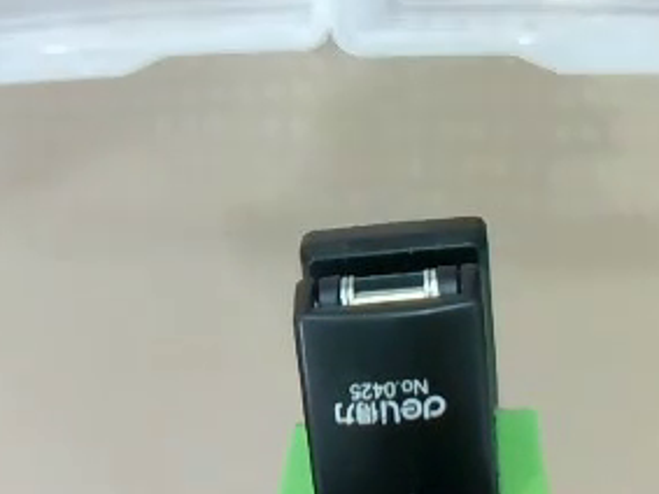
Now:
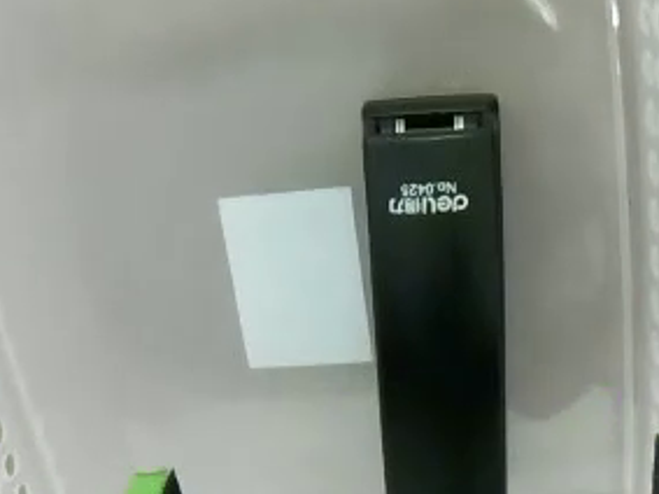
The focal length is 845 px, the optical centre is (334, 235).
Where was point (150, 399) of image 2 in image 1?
out of view
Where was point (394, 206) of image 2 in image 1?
out of view
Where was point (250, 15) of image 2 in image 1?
out of view
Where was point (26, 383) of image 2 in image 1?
out of view
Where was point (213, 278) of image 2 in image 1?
out of view
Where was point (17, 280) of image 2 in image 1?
out of view
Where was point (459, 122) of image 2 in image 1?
out of view
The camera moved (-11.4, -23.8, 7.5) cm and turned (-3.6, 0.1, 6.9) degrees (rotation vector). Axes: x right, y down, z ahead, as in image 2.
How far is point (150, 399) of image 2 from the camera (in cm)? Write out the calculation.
Match in image 1: out of view, so can't triangulate
Estimated depth ≈ 24.3 cm
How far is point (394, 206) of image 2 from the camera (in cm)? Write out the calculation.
Match in image 1: out of view, so can't triangulate
Estimated depth ≈ 17.5 cm
